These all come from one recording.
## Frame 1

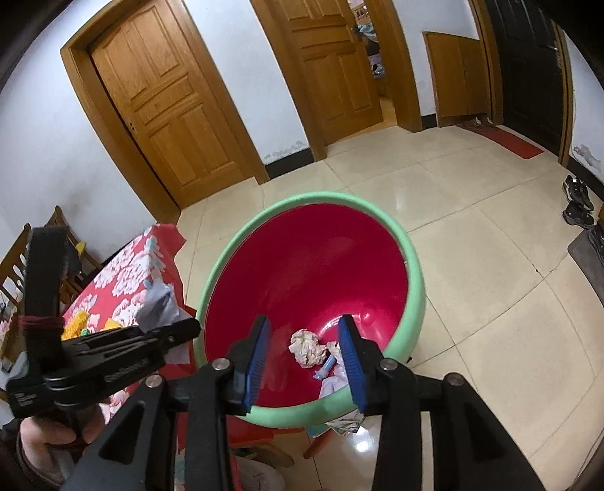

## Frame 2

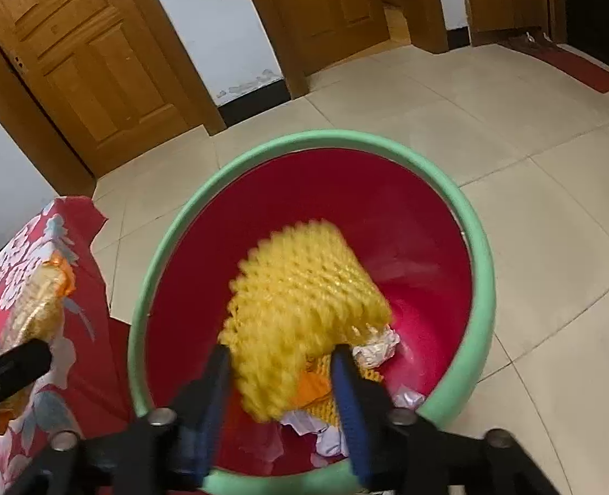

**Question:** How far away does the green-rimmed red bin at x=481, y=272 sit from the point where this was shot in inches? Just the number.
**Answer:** 5.7

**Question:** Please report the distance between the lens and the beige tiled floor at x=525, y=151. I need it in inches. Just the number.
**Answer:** 37.1

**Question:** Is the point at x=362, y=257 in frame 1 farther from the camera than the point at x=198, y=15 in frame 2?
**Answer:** no

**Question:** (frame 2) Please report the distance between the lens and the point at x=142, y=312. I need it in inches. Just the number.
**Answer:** 9.1

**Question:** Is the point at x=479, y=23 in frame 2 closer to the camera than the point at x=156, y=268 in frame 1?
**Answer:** no

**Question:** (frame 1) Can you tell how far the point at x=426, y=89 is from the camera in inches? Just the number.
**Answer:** 50.1

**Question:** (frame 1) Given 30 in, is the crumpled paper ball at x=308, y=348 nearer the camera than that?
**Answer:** yes

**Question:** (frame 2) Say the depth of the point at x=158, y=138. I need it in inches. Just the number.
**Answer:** 67.6

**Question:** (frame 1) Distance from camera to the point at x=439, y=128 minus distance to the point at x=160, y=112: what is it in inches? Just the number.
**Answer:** 9.7

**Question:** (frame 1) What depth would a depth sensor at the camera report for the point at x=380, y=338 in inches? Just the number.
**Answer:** 14.4

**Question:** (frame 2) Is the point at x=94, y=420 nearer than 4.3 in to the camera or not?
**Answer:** no

